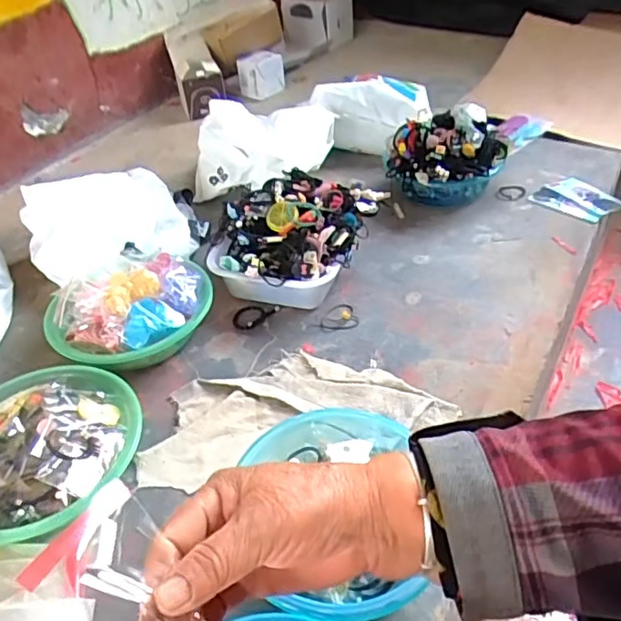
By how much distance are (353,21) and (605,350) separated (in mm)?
1670

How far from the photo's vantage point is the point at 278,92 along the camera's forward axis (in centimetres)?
178.6

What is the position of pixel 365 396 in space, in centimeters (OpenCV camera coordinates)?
(7.3, 11.4, 77.4)

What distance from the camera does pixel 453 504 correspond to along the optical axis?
0.918ft

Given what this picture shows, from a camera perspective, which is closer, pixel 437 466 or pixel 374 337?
pixel 437 466

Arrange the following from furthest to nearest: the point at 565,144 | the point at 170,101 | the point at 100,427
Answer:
the point at 170,101
the point at 565,144
the point at 100,427

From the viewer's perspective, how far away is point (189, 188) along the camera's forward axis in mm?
1256

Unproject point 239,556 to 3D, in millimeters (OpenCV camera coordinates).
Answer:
(-32, 111, 263)

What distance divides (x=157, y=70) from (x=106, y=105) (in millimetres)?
240

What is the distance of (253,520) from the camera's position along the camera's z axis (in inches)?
10.61

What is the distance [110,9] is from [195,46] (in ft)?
0.821

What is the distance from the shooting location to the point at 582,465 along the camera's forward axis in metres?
0.283

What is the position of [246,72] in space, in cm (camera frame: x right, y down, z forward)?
(-18.7, -69.3, 170.0)

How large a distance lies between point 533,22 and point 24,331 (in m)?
1.378

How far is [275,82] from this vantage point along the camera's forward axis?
176.7cm

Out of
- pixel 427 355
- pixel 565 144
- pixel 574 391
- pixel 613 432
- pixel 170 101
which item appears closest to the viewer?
pixel 613 432

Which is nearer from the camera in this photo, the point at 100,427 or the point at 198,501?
the point at 198,501

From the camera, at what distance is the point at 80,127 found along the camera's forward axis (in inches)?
59.51

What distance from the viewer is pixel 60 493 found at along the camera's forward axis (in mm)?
633

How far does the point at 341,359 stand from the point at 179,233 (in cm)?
43.4

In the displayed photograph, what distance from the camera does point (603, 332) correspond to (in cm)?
110.7

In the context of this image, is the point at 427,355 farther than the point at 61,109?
No

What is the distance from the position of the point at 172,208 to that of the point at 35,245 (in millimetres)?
250
